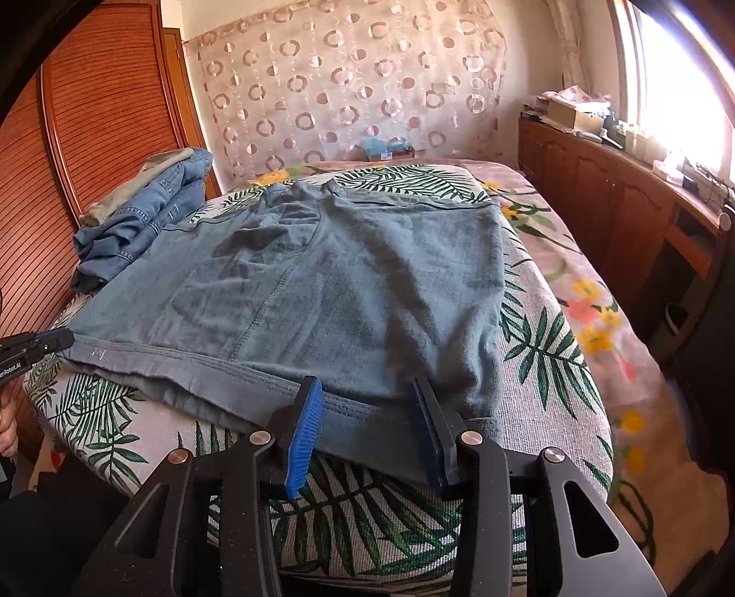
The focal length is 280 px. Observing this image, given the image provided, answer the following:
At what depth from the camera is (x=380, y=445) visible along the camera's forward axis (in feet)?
0.360

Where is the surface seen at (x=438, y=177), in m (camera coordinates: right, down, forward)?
(0.098, -0.181, 0.340)

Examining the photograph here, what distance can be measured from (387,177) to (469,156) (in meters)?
1.830

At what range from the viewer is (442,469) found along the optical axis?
0.219 ft

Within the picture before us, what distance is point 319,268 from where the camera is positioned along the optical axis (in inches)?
8.01

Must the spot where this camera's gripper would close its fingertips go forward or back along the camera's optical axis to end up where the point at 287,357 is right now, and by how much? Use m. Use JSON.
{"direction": "forward", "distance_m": 0.022}

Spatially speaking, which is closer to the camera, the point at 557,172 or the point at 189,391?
the point at 189,391

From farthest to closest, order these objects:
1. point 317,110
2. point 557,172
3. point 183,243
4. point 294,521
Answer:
point 317,110 → point 557,172 → point 183,243 → point 294,521

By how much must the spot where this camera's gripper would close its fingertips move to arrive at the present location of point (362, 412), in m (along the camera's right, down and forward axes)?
(-0.002, 0.007, -0.008)

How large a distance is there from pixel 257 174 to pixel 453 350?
7.824 feet

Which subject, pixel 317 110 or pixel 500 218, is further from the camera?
pixel 317 110

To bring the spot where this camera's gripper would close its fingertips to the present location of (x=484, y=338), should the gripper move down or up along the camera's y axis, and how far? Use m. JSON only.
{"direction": "up", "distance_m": 0.024}

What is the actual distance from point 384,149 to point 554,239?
146.4 centimetres

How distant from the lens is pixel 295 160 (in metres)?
1.923

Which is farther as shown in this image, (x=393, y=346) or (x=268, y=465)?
(x=393, y=346)

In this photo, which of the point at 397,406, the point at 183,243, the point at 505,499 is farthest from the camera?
the point at 183,243

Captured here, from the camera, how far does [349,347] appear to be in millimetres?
150

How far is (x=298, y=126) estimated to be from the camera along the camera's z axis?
5.698 ft

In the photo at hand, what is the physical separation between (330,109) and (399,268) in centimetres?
205.5

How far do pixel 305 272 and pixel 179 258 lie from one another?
0.180 meters

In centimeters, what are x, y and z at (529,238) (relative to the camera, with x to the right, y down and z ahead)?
(45.8, -21.1, 68.0)

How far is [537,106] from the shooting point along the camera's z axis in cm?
126.5

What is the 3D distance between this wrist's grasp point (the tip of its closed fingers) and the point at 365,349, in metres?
0.025

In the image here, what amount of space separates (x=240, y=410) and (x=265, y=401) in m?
0.014

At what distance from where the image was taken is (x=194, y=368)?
0.491 ft

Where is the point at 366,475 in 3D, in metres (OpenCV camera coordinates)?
(0.001, 0.066, 0.104)

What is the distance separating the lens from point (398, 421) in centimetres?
11.5
